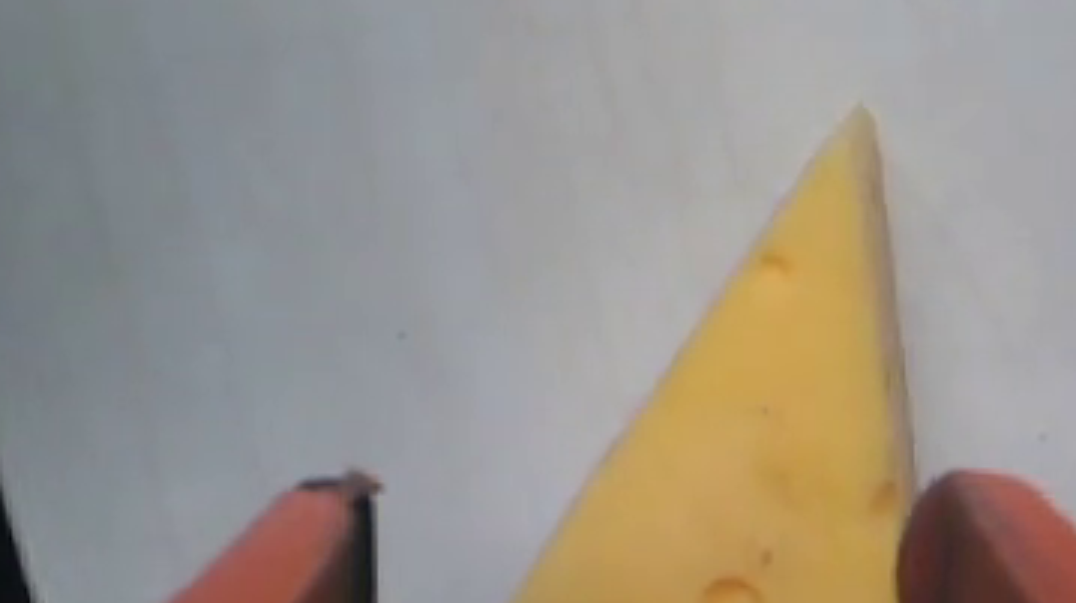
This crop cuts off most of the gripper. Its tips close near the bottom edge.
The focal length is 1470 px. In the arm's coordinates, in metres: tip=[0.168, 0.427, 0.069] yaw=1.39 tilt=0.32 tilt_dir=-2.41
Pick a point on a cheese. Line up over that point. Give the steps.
Cheese: pixel (762, 466)
Going straight down, the gripper lands at: (751, 420)
Gap right in the image ≈ 0.001 m
Gap up in the image ≈ -0.006 m
Image right, in the arm's axes = (cos(yaw), sin(yaw)) = (cos(1.39), sin(1.39)) = (0.180, 0.984)
Image up, in the arm's axes = (-sin(yaw), cos(yaw)) = (-0.984, 0.180)
Move = gap right · image right + gap up · image up = 0.001 · (0.180, 0.984) + (-0.006) · (-0.984, 0.180) = (0.006, 0.000) m
Target = tip + move = (0.168, 0.427) + (0.006, 0.000) = (0.174, 0.427) m
Length of the move = √(0.006² + 0.000²) = 0.006 m
Lined up before the move (within 0.02 m)? 0.006 < 0.02, so yes
